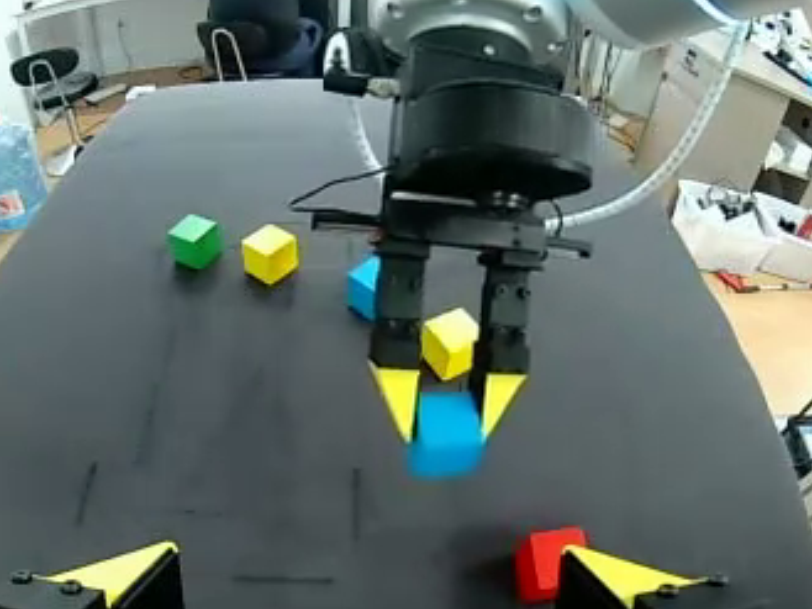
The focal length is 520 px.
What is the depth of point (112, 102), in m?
2.37
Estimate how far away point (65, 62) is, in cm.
150.9
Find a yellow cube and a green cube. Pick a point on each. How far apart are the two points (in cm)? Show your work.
Yellow cube: at (270, 247), depth: about 37.6 cm
Green cube: at (191, 240), depth: about 38.2 cm
Gap across the image: about 6.6 cm
Depth gap = 38.2 - 37.6 = 0.6 cm
Straight-line distance = sqrt(gap across the image^2 + depth gap^2) = sqrt(6.6^2 + 0.6^2) = 6.6 cm
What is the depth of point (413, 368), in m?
0.24
